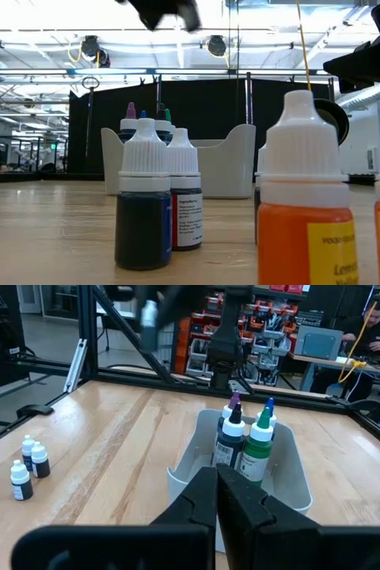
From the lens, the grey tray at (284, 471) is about 0.343m away.
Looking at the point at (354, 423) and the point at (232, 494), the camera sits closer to the point at (232, 494).
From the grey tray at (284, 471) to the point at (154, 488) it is 0.175m.
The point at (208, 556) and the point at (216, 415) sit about 0.361m from each other.
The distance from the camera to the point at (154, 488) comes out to 0.343m.
